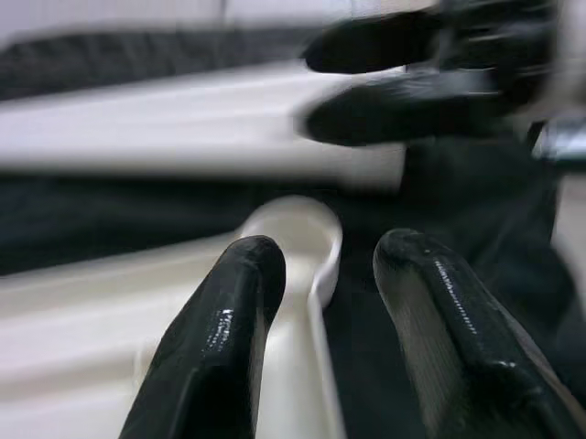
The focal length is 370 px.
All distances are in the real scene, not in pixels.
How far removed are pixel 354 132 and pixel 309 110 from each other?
0.073ft

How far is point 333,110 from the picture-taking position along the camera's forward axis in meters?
0.16

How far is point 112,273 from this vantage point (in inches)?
7.20

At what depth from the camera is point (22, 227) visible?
24.1cm

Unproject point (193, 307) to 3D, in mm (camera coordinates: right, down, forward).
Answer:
(-19, 16, 66)

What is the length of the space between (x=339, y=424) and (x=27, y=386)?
130mm

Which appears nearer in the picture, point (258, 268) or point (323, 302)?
point (258, 268)

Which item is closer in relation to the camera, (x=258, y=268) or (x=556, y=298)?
(x=258, y=268)

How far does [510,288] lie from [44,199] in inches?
11.66

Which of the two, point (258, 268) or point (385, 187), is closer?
point (258, 268)

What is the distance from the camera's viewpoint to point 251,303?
0.221ft

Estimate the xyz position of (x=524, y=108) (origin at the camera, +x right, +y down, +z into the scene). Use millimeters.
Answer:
(96, -46, 157)

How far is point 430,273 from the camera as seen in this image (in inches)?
2.77

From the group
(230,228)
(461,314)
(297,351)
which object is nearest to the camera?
(461,314)

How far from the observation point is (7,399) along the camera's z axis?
0.497ft

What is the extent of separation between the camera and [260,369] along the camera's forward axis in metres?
0.07

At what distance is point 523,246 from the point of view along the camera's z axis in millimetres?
198

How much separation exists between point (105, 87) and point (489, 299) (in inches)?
16.08

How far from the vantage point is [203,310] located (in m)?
0.07

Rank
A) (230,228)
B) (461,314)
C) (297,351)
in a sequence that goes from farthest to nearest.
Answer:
(230,228), (297,351), (461,314)

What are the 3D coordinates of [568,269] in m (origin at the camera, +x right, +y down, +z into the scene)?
(0.138, 0.027, 0.188)
